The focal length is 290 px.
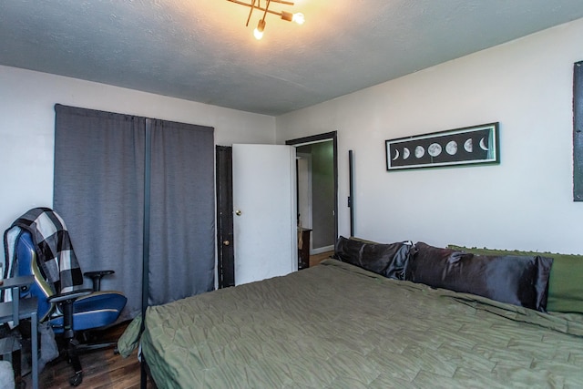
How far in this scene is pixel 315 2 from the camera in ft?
5.42

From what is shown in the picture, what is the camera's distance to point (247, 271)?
3787 mm

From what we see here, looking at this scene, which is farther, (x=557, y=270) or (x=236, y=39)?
(x=236, y=39)

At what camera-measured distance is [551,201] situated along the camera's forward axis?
200 cm

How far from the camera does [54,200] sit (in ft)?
8.71

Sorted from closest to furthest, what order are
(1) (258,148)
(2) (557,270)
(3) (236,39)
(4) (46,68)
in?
(2) (557,270) < (3) (236,39) < (4) (46,68) < (1) (258,148)

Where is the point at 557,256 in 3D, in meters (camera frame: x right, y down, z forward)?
(1.64, 0.38, 1.77)

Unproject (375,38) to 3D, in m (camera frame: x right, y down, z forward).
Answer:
(0.61, -1.13, 2.09)

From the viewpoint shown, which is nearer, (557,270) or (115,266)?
(557,270)

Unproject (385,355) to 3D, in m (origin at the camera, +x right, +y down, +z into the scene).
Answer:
(0.42, 0.71, 1.27)

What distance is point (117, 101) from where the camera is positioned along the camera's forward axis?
3045 mm

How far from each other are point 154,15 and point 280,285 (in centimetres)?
199

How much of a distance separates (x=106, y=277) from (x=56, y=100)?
1760mm

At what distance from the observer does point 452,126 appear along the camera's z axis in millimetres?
2504

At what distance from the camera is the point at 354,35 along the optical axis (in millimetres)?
2041

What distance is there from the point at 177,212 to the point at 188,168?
53 cm

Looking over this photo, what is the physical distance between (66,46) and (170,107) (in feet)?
4.25

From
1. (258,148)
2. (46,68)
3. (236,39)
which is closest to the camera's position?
(236,39)

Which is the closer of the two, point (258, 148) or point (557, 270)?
point (557, 270)

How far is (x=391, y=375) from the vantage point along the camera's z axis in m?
1.13

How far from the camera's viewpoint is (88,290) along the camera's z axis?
6.92 ft

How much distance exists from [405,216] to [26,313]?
2.94m

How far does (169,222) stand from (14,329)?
148 centimetres
